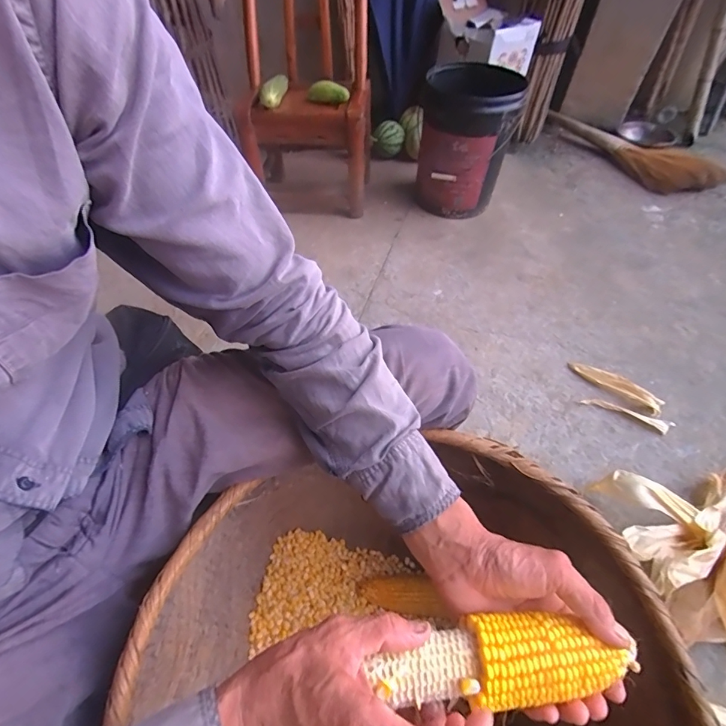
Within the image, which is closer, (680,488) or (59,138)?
(59,138)

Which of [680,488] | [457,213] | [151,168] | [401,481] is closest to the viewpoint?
[151,168]

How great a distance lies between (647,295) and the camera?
119.3cm

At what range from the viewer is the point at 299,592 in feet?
2.13

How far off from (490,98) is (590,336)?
2.391ft

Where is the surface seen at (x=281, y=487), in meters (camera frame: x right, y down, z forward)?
(-0.120, 0.182, 0.594)

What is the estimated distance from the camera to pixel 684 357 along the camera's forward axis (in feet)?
3.46

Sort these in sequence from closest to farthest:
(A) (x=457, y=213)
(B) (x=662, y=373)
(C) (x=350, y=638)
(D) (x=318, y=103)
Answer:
(C) (x=350, y=638), (B) (x=662, y=373), (D) (x=318, y=103), (A) (x=457, y=213)

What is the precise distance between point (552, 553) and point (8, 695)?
0.42 m

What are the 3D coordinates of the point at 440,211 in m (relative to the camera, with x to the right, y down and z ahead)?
(0.264, -0.517, 1.411)

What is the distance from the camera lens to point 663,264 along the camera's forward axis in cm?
127.8

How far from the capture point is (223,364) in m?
0.42

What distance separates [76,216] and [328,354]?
0.606ft

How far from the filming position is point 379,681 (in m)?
0.27

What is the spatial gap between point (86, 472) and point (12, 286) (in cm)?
18.2

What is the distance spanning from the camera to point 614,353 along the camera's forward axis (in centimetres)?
105.0

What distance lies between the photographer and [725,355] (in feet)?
3.50

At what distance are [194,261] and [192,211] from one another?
3.4 centimetres

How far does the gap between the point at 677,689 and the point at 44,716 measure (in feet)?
1.65

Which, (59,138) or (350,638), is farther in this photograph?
(350,638)

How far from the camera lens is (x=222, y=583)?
20.87 inches

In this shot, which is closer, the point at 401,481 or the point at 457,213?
the point at 401,481

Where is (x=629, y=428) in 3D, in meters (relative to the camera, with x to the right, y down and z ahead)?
(0.599, 0.148, 0.923)
